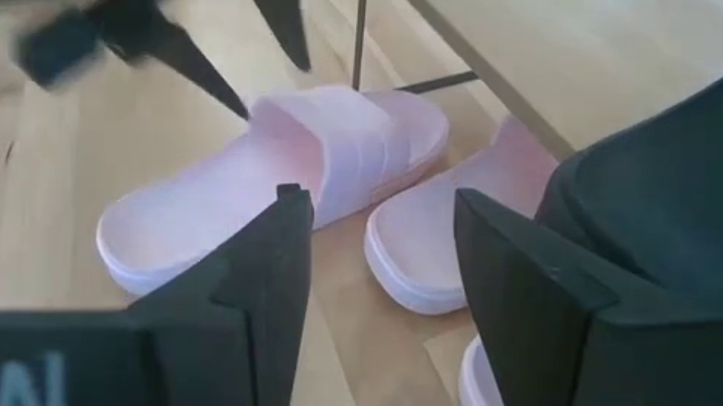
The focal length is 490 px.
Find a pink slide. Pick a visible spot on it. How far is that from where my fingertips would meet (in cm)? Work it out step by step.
Where the fingertips would meet: pixel (390, 217), depth ≈ 10.9 cm
Pink slide: pixel (341, 142), depth ≈ 31.6 cm
Forward = object depth − fingertip depth = 31.6 − 10.9 = 20.7 cm
Right of the fingertips ≈ -1.2 cm
Down from the fingertips ≈ -1.4 cm
Distance = √(forward² + right² + down²) = √(20.7² + (-1.2)² + (-1.4)²) = 20.8 cm
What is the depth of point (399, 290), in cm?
27.7
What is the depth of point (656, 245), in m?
0.113
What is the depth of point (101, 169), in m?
0.368
